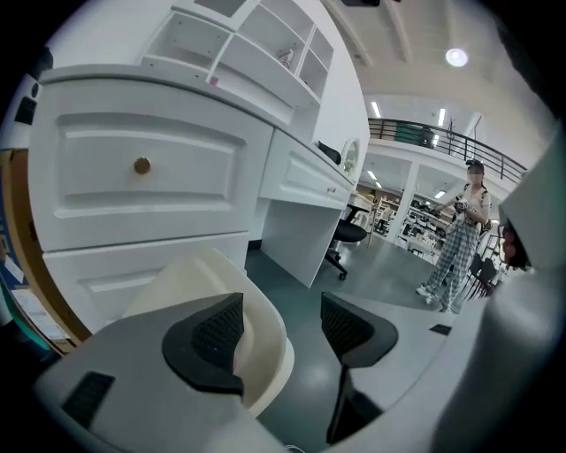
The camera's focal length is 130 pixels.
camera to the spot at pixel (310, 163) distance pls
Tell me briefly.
The estimated depth of the spot at pixel (310, 163) from the camera is 14.0 in.
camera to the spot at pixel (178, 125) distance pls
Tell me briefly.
The estimated depth of the spot at pixel (178, 125) from the camera is 4.9 in.
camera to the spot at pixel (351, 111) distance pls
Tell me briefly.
The estimated depth of the spot at pixel (351, 111) from the camera is 56.2 in.
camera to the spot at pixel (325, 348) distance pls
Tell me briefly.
The estimated depth of the spot at pixel (325, 348) from the camera is 21.1 in.
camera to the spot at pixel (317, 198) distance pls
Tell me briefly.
The estimated depth of the spot at pixel (317, 198) from the camera is 18.4 in.
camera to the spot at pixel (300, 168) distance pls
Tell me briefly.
The estimated depth of the spot at pixel (300, 168) from the camera is 13.2 in.
